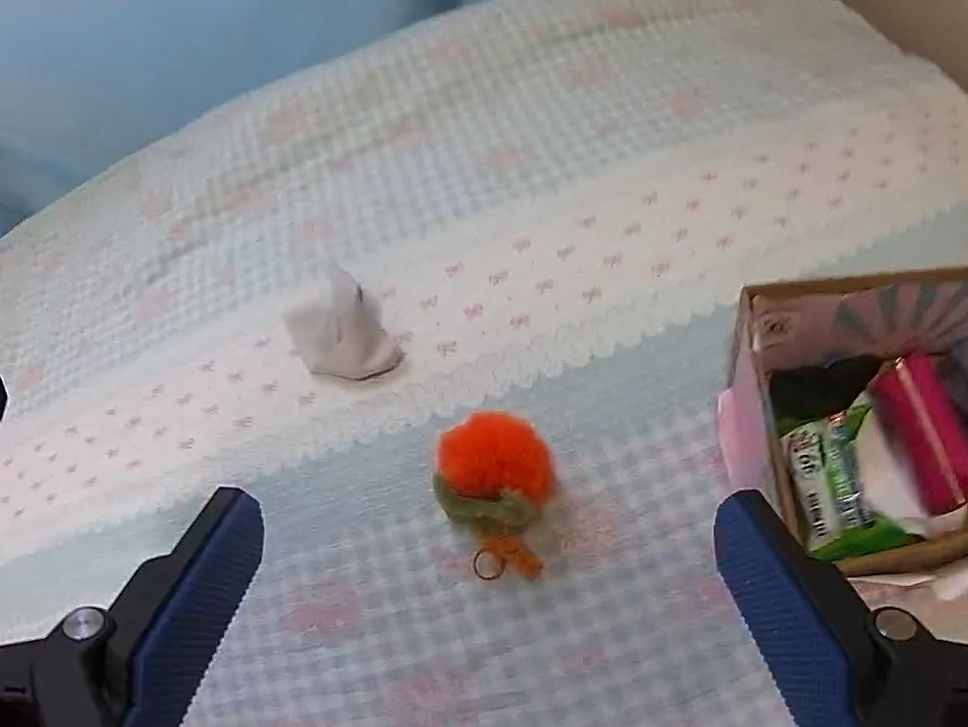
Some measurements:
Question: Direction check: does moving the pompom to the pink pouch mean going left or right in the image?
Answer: right

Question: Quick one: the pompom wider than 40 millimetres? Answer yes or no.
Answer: yes

